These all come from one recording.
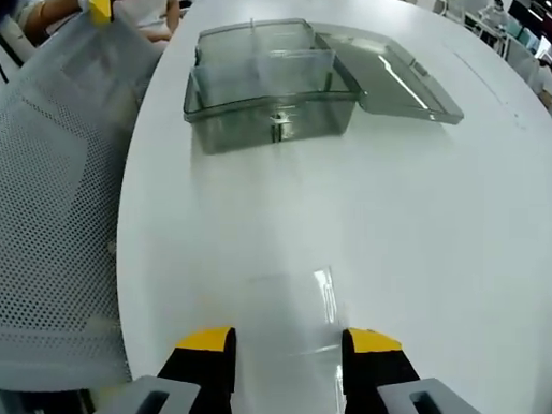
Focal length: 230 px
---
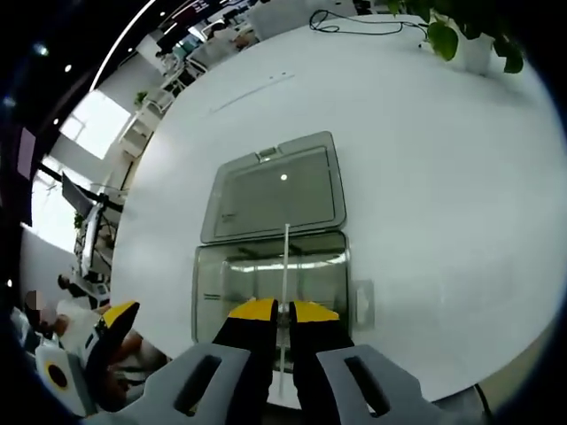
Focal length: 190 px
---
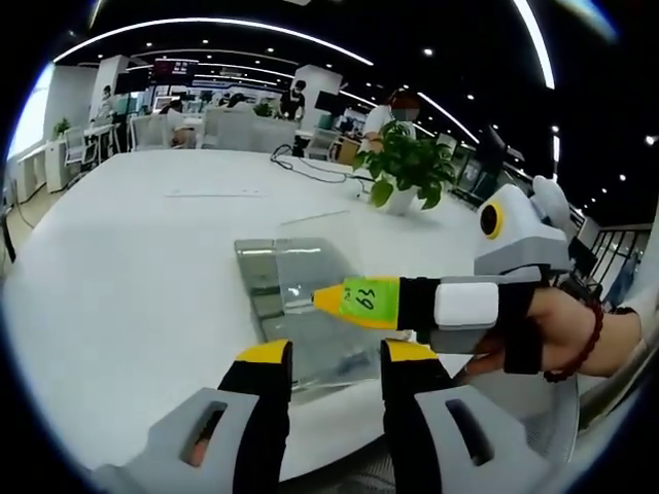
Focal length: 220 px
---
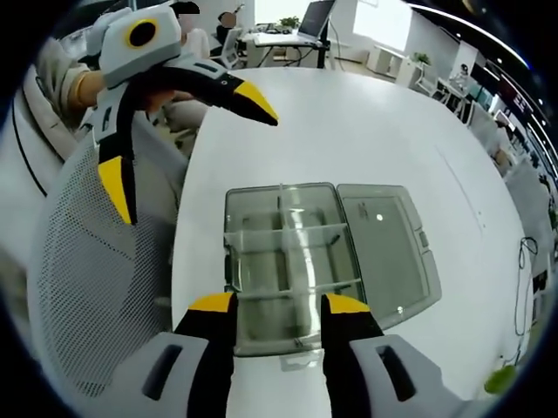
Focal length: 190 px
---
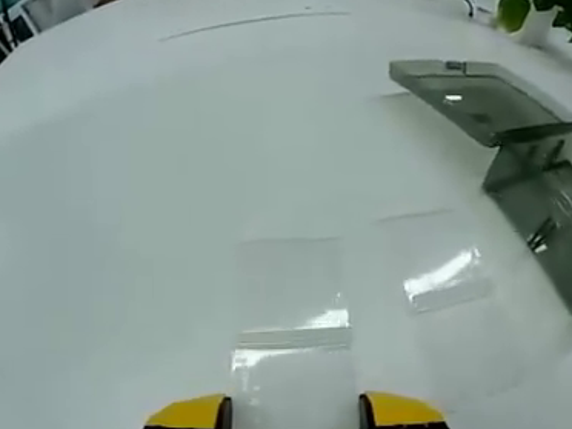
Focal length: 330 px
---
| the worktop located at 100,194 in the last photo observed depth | 191 mm. |
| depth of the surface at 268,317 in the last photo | 139 mm. |
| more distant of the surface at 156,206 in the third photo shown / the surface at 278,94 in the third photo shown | The surface at 278,94 in the third photo shown. |
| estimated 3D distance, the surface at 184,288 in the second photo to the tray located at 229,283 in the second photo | 99 mm. |
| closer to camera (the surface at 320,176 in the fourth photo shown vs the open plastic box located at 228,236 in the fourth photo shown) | The open plastic box located at 228,236 in the fourth photo shown. |
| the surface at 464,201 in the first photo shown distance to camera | 144 mm. |
